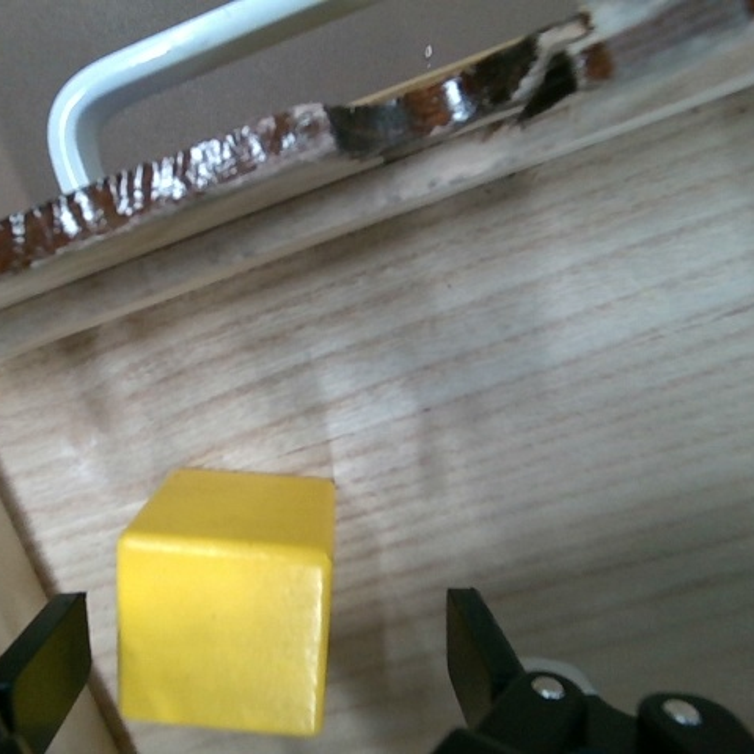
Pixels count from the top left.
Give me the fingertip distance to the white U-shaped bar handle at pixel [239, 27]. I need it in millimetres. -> 139 mm.
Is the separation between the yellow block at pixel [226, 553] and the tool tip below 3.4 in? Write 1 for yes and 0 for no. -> 1
